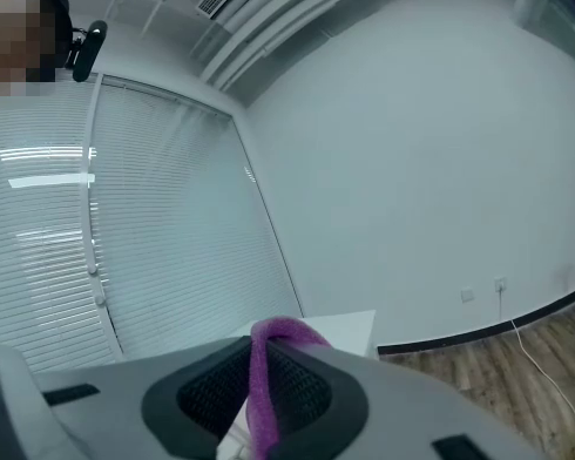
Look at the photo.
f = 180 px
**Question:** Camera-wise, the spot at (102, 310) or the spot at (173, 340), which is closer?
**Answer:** spot at (102, 310)

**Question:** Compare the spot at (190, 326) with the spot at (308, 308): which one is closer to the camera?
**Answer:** spot at (190, 326)

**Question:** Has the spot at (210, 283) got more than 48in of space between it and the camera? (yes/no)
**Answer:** No

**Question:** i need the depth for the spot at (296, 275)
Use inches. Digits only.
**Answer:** 54.2

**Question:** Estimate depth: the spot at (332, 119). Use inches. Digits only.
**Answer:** 50.1

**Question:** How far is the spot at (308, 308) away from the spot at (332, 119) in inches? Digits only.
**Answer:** 57.9

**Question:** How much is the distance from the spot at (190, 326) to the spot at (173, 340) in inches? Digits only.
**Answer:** 3.8

